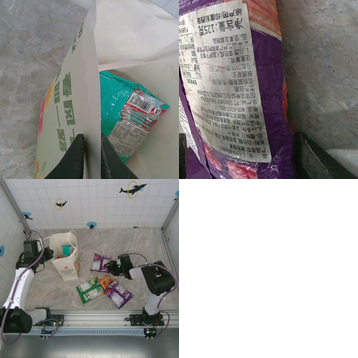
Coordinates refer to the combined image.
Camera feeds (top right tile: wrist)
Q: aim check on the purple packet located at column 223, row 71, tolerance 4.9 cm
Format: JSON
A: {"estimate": true}
